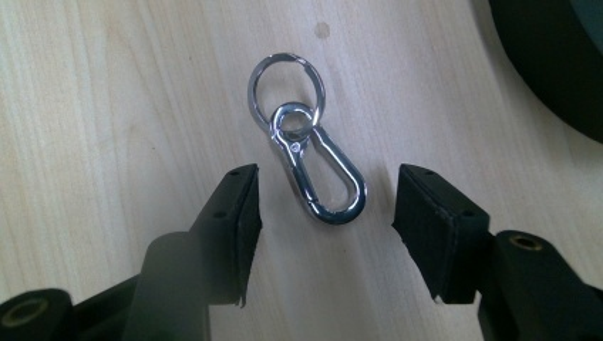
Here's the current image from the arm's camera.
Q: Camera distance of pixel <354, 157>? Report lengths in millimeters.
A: Looks like 119 mm.
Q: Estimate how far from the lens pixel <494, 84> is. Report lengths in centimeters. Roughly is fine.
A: Estimated at 12 cm.
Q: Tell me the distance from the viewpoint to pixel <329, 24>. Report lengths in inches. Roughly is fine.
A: About 5 in.
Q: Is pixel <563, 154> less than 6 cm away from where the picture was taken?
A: No
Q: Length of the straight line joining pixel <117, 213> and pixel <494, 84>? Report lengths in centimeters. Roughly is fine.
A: Estimated: 15 cm.
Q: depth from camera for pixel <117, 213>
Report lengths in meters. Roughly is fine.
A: Estimated at 0.12 m.
